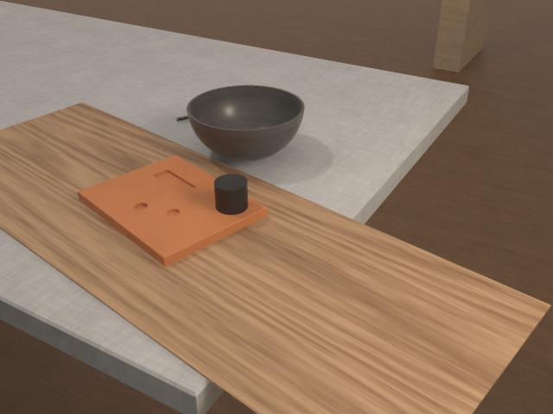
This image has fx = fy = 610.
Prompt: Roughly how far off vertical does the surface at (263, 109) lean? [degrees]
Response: 28°

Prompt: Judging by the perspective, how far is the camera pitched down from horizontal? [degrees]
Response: 32°

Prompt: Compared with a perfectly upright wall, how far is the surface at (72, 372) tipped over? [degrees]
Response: 90°

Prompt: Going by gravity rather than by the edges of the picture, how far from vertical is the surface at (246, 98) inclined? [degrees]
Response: 17°

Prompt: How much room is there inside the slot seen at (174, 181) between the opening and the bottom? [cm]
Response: 0.3 centimetres

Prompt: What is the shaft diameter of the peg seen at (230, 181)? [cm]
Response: 3.1 centimetres

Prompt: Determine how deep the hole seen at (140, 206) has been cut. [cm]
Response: 0.3 centimetres

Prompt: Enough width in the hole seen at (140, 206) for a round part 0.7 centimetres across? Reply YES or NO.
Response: YES

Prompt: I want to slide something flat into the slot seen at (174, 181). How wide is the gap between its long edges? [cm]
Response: 1.8 centimetres

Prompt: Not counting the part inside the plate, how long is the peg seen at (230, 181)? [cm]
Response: 2.6 centimetres

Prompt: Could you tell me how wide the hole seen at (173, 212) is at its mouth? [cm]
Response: 1.2 centimetres

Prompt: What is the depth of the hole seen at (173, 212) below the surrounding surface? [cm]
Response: 0.3 centimetres

